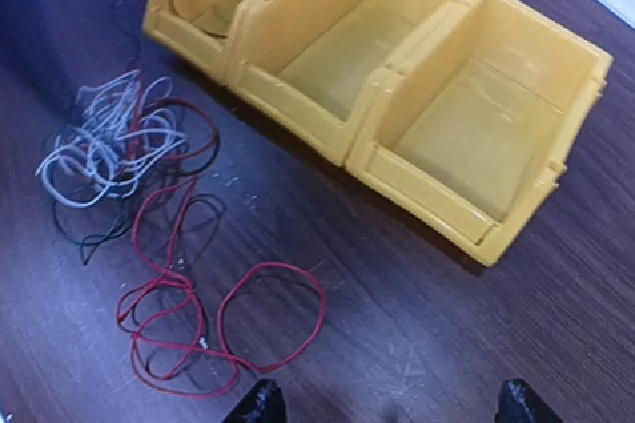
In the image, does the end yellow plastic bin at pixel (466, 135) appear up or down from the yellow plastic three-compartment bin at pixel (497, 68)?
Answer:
down
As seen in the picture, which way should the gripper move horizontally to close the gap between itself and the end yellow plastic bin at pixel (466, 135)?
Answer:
right
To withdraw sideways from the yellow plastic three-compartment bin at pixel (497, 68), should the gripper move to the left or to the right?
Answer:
left
